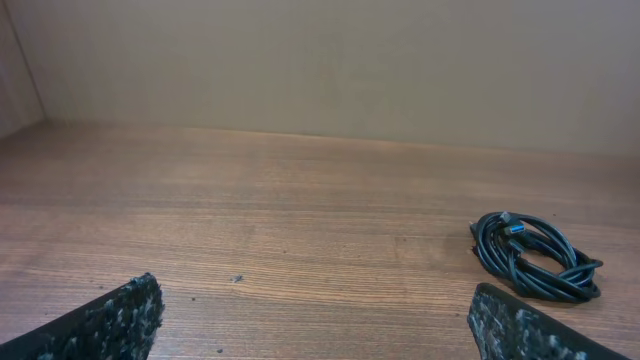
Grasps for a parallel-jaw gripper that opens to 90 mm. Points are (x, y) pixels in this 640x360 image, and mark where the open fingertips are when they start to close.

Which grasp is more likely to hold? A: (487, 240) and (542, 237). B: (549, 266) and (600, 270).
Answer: B

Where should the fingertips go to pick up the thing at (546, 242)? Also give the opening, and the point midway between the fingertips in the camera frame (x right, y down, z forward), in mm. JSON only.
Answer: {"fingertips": [[466, 226], [524, 254]], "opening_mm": 64, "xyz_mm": [196, 67, 365]}

